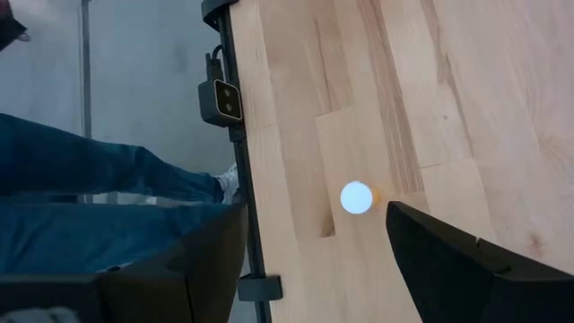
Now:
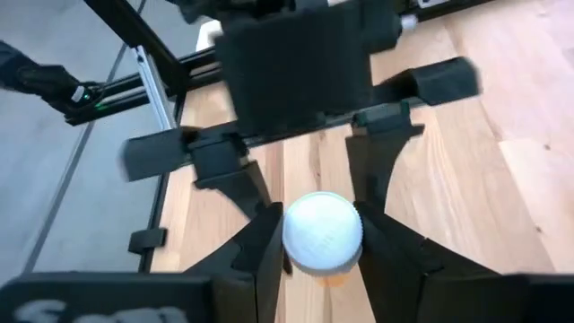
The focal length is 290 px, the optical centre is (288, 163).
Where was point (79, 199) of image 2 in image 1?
[107, 93]
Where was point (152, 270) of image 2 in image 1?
[234, 23]
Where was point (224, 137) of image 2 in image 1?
moved
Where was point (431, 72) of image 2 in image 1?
moved
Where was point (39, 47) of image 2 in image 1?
out of view
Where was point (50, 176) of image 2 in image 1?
[70, 78]
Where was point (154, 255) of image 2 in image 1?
[231, 12]
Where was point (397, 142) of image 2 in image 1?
moved
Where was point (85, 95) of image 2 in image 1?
out of view
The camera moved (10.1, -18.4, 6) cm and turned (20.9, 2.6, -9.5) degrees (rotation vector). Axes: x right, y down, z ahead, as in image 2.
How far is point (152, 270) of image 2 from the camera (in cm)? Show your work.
Match in image 1: (234, 23)
Lens distortion: small
Without the rotation = (234, 23) rotated by (-20.9, -2.6, 9.5) degrees = (240, 130)
Parallax in y = 130 − 270 = -140 px
Pixels from centre = 130 − 163 = -33 px
Depth = (focal length × move down − pixels from centre × move ahead) / parallax = (290 × (-18.4) − (-33) × 6) / (-140) = (-5336 − (-198)) / (-140) = -5138 / (-140) = 36.7 cm
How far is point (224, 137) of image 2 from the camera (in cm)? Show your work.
Match in image 1: it moved, so can't triangulate
Estimated depth ≈ 14.8 cm
